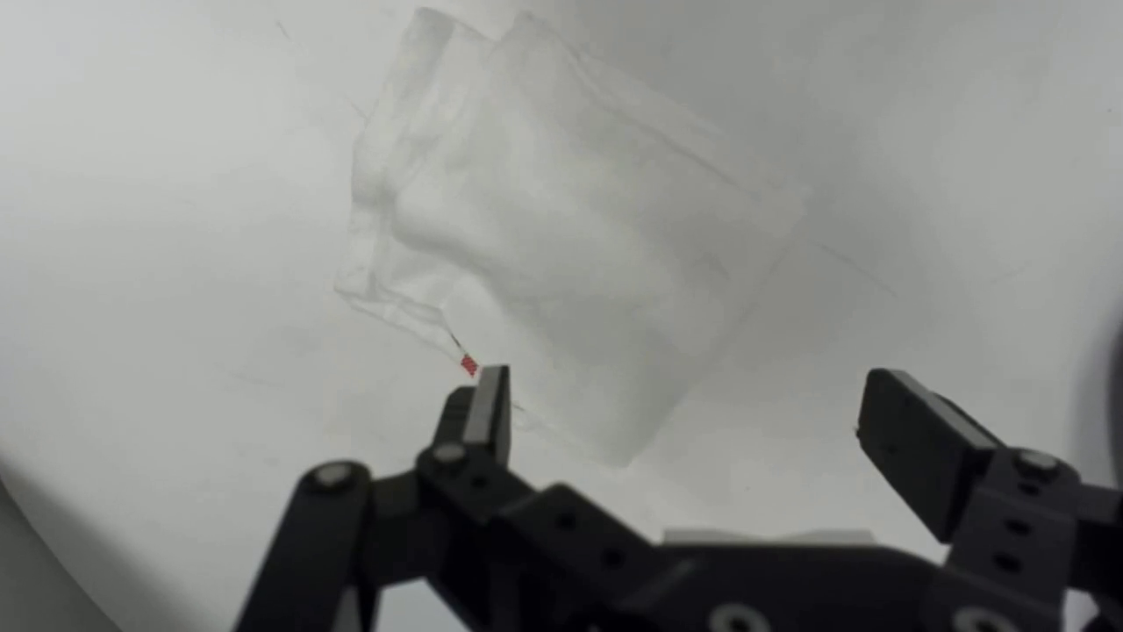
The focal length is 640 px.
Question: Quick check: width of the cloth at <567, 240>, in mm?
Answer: roughly 190 millimetres

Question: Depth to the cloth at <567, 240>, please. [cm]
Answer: roughly 29.8 centimetres

